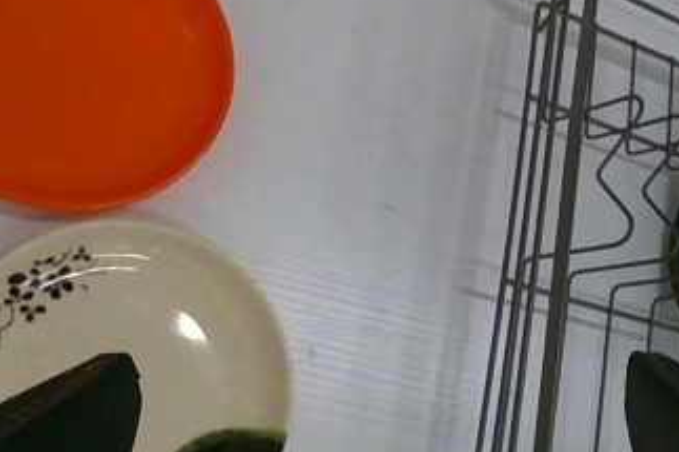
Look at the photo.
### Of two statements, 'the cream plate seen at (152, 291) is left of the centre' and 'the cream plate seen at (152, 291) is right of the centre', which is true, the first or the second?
the first

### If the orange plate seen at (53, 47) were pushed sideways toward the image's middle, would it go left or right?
right

